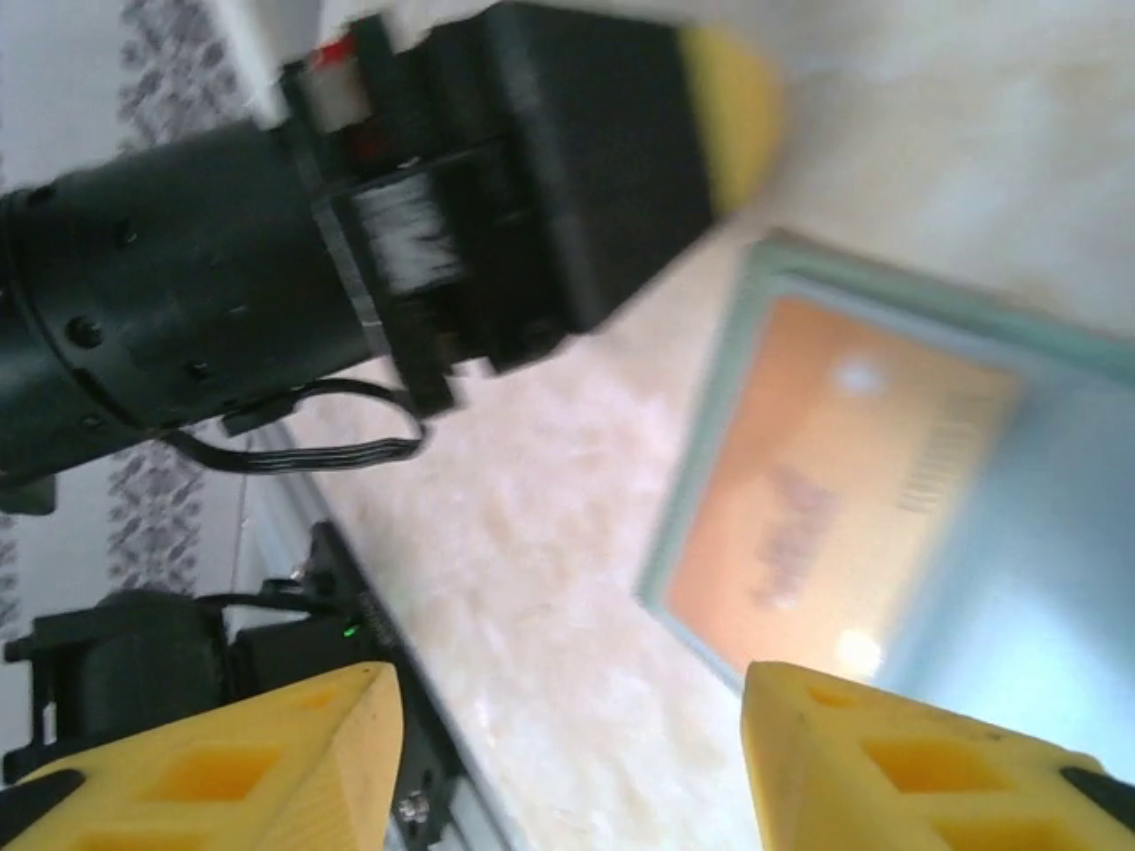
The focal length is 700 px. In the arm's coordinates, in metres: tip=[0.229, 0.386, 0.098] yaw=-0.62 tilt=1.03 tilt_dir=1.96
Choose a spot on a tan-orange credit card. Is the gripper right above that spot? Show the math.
Tan-orange credit card: pixel (864, 429)
Where the gripper would land: (913, 607)
Error right in the image ≈ -0.010 m
Error up in the image ≈ 0.037 m
Image right, in the arm's axes = (cos(yaw), sin(yaw)) = (cos(-0.62), sin(-0.62)) = (0.814, -0.581)
Image up, in the arm's axes = (-sin(yaw), cos(yaw)) = (0.581, 0.814)
Move = error right × image right + error up × image up = -0.010 × (0.814, -0.581) + 0.037 × (0.581, 0.814) = (0.013, 0.036) m
New position = tip + move = (0.229, 0.386) + (0.013, 0.036) = (0.242, 0.422) m
Distance to move = √(0.013² + 0.036²) = 0.038 m
Lined up (within 0.02 m)? 0.038 ≥ 0.02, so no
